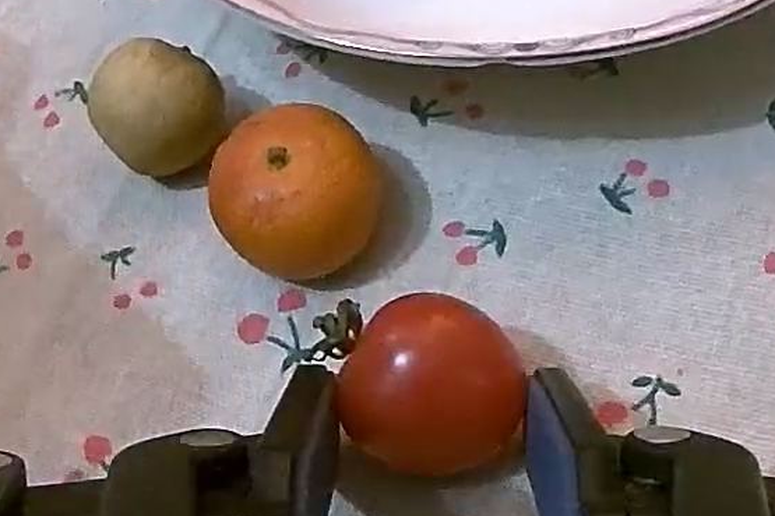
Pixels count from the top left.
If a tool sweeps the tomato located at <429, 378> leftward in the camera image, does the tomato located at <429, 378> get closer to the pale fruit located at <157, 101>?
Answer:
Yes.
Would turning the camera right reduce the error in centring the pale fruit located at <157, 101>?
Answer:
No.
